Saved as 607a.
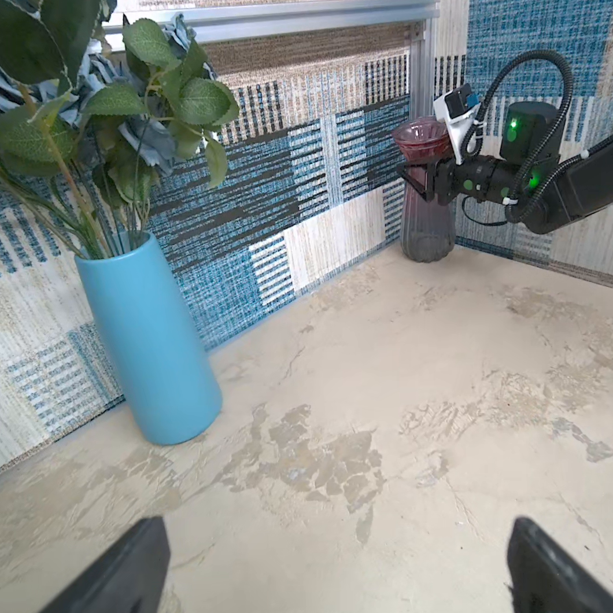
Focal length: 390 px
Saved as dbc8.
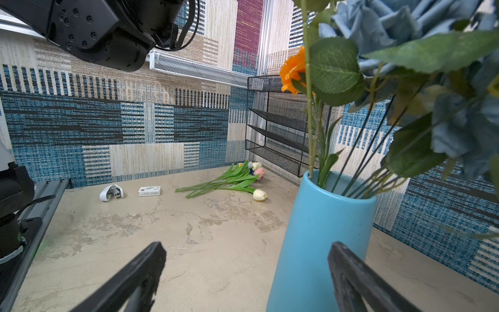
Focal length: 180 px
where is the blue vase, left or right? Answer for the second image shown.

right

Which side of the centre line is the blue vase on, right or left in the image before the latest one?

left

